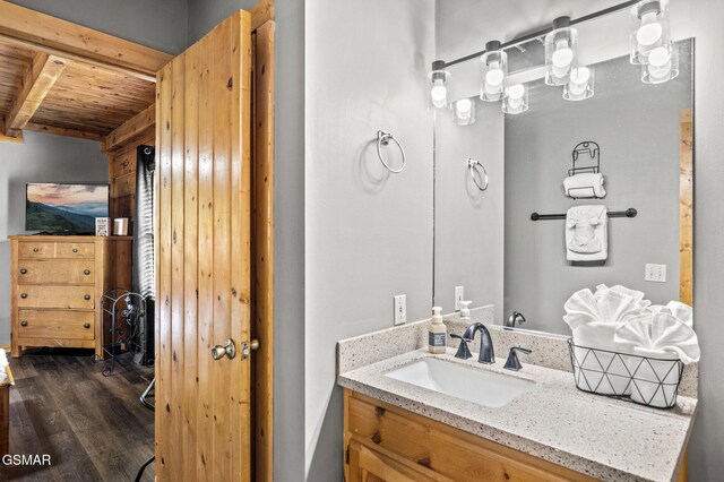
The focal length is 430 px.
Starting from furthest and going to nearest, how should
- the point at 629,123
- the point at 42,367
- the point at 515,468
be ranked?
1. the point at 42,367
2. the point at 629,123
3. the point at 515,468

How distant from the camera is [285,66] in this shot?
59.9 inches

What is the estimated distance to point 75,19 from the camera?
174cm

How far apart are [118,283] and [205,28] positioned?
4.25 meters

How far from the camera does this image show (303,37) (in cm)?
146

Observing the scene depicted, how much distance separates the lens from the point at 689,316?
4.17ft

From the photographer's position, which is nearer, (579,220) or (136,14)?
(579,220)

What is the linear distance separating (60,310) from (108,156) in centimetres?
214

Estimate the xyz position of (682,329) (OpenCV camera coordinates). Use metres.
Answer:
(0.87, 0.24, 1.18)

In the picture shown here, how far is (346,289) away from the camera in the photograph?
158cm

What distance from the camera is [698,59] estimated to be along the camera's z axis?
1293 millimetres

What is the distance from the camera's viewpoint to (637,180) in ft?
4.62

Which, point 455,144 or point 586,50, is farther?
point 455,144

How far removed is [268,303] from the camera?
154cm

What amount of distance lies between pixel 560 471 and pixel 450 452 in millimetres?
300

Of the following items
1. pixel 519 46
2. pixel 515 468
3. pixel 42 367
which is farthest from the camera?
pixel 42 367

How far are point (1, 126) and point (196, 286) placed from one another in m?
4.97

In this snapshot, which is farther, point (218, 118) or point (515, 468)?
point (218, 118)

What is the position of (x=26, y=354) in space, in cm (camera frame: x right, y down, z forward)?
(-384, 130, 496)

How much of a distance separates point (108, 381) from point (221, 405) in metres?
3.24

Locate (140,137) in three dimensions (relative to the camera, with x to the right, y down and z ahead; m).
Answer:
(-2.62, -1.23, 5.14)

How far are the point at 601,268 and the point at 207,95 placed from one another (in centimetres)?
157

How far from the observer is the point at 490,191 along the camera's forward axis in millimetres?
1833
